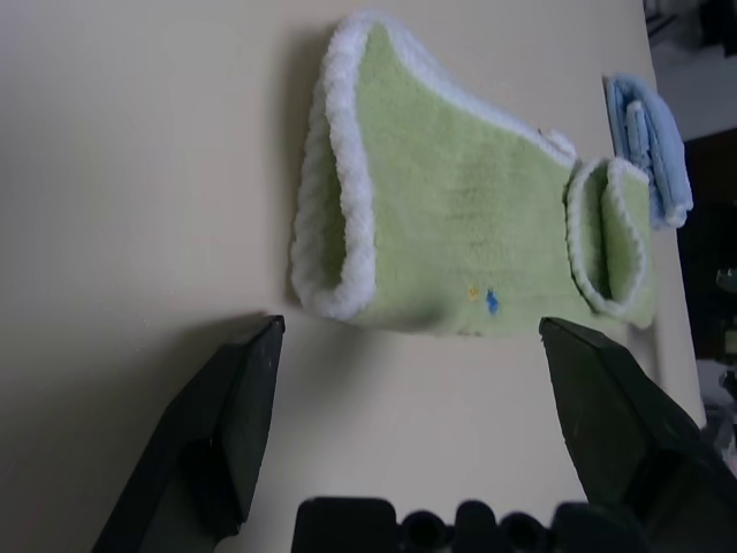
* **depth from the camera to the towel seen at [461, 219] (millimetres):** 201
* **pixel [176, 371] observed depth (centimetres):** 12
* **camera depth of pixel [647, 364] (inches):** 19
